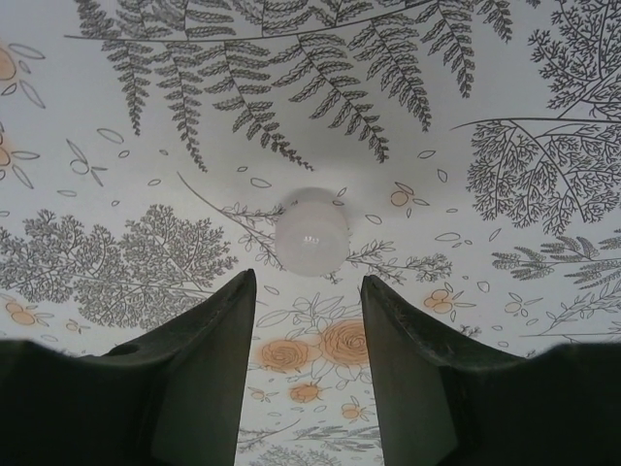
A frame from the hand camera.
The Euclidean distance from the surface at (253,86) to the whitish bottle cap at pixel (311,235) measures 68 millimetres.
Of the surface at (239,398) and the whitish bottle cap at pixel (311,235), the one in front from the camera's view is the surface at (239,398).
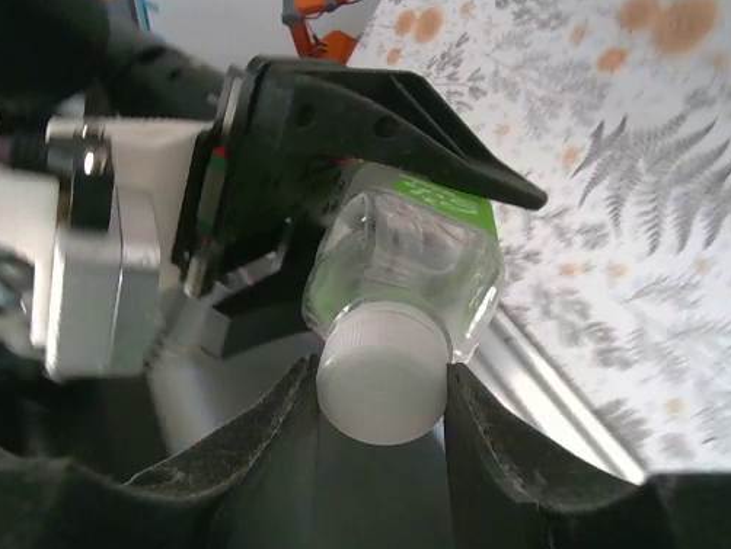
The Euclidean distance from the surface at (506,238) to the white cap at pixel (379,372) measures 403 millimetres.
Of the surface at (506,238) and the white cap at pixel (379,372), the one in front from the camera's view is the white cap at pixel (379,372).
